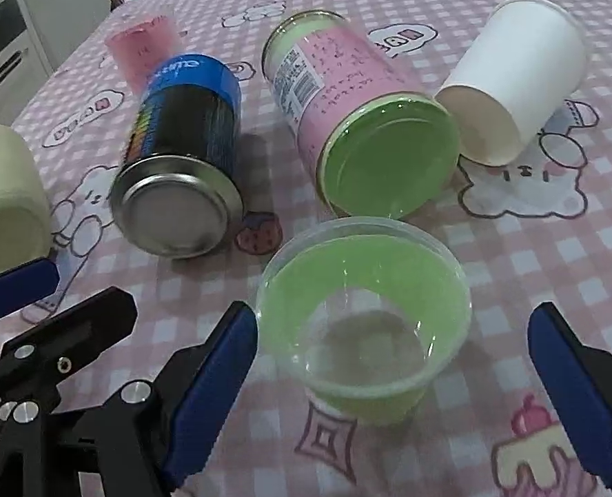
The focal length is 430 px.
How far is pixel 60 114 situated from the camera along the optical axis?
39.6cm

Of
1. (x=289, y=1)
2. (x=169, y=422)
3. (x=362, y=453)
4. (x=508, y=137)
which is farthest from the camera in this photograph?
(x=289, y=1)

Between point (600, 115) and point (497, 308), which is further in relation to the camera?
point (600, 115)

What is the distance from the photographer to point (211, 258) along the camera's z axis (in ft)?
0.706

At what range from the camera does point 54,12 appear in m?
1.145

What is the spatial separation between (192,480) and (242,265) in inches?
4.09

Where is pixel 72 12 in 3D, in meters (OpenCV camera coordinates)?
(-0.864, -0.761, 1.156)

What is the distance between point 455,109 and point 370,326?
0.370ft

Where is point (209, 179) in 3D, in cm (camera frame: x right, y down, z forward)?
(-4.2, -2.8, 17.8)

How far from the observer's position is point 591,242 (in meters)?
0.165

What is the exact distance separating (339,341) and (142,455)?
113mm

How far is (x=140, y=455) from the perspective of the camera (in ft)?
0.217

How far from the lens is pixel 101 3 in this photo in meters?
1.145

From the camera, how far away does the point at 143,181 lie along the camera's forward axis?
6.76 inches

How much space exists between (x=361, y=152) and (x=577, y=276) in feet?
0.357

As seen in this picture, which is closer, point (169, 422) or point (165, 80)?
point (169, 422)

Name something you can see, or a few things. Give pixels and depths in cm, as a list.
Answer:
- white paper cup (519, 78): 17.3 cm

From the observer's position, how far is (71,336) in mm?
119
